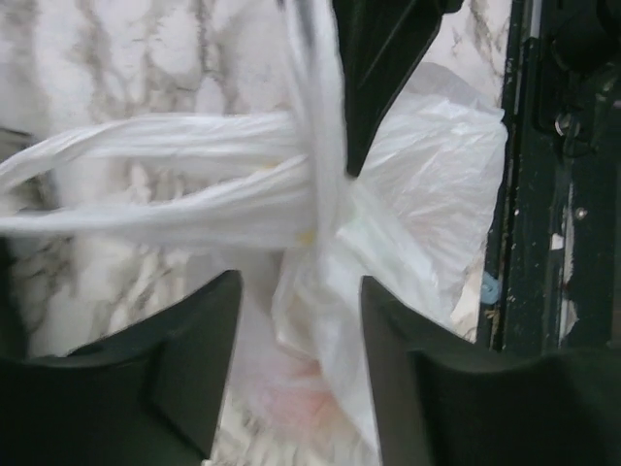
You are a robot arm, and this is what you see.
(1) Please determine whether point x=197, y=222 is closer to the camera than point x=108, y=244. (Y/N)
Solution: Y.
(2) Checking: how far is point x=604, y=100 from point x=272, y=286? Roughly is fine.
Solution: I get 44 centimeters.
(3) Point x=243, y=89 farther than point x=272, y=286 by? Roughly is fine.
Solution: Around 11 centimeters deeper.
